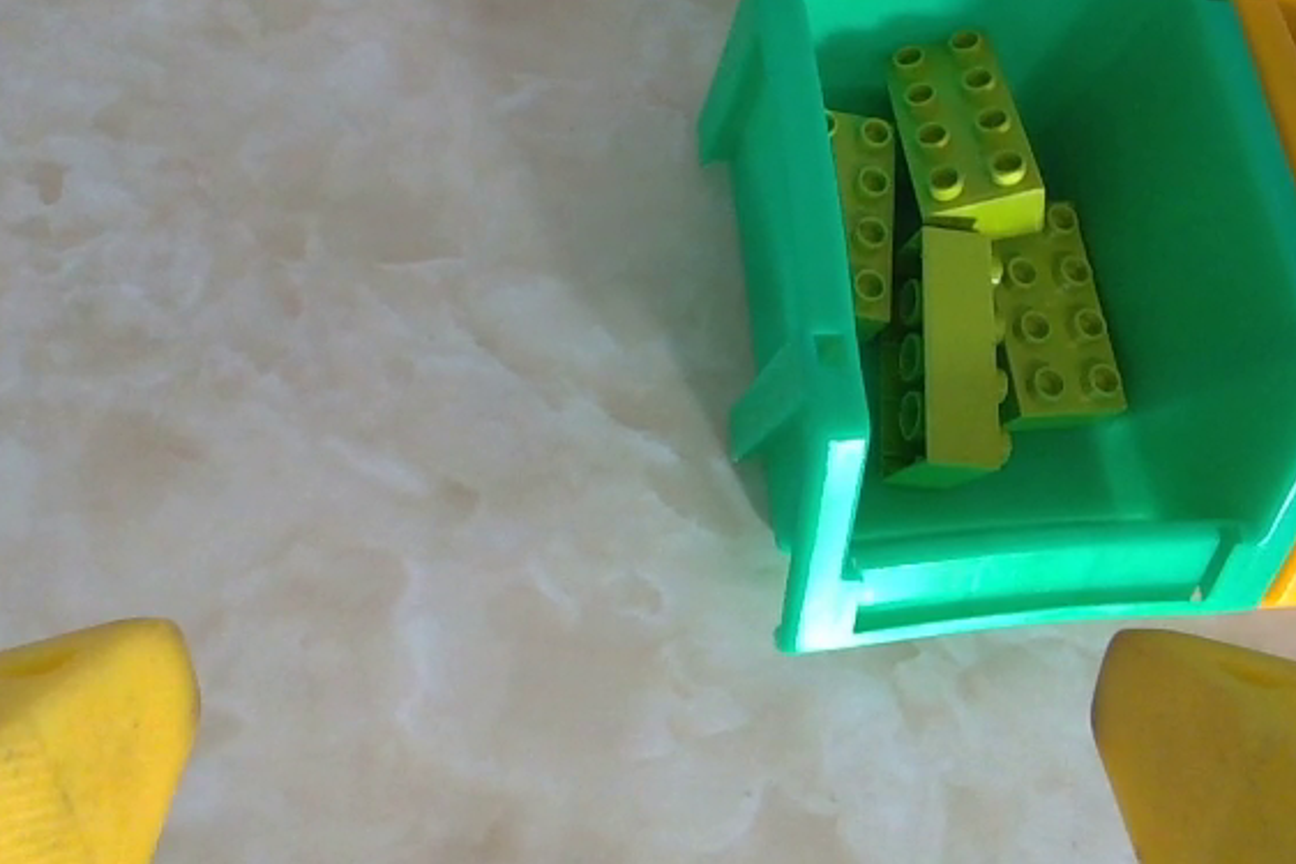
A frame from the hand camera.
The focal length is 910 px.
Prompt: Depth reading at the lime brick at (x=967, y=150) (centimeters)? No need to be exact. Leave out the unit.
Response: 25

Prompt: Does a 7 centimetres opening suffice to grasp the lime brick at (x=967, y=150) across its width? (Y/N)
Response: Y

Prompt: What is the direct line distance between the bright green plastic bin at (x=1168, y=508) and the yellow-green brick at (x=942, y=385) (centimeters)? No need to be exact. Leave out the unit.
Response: 7

